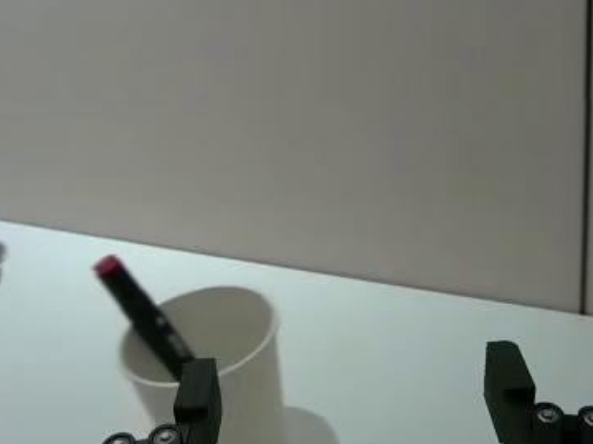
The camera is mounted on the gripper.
Query: What's the camera depth reading for the point at x=246, y=4 (cm)?
Result: 47.9
Query: Estimate the distance between the camera and the point at x=453, y=316. (in cm)
Result: 50.6
Query: please estimate depth for the point at x=474, y=80
(in cm)
Result: 43.0
Query: Please identify which of the point at x=379, y=344 and the point at x=80, y=137 is nearest the camera.
Result: point at x=379, y=344
Query: Determine whether the point at x=369, y=94 or the point at x=104, y=88 is closer to the camera.
Result: point at x=369, y=94
Query: Estimate the real-world distance between the point at x=246, y=4 and the point at x=369, y=94. (in cm)
Result: 11.4
